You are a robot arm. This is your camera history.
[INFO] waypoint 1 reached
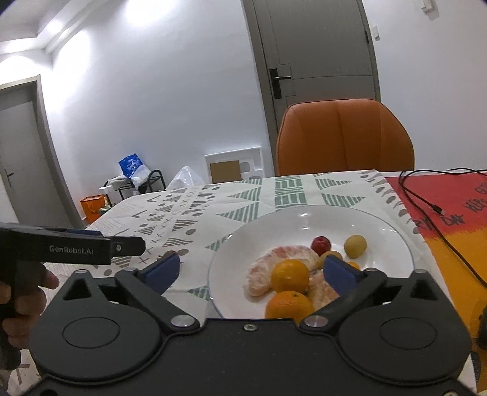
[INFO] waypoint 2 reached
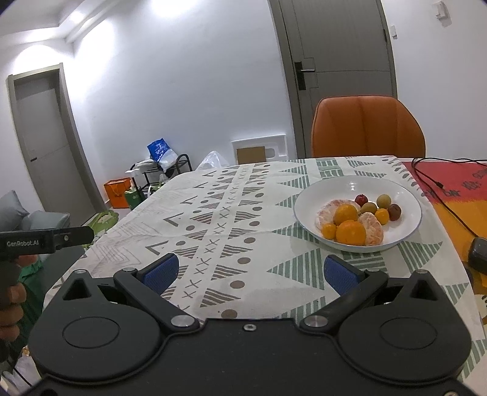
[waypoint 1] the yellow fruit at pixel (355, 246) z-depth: 23.2 cm
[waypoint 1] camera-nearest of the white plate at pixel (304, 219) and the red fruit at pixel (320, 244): the red fruit
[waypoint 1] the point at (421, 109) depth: 85.7 cm
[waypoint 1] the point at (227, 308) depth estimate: 18.3 cm
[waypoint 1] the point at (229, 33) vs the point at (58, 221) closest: the point at (229, 33)
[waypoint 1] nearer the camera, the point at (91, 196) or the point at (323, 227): the point at (323, 227)
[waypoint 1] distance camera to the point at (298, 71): 142.0 cm
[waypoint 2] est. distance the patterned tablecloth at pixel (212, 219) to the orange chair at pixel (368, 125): 72.9 cm
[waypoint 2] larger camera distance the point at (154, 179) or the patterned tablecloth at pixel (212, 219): the point at (154, 179)
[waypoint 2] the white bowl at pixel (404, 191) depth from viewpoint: 32.4 cm
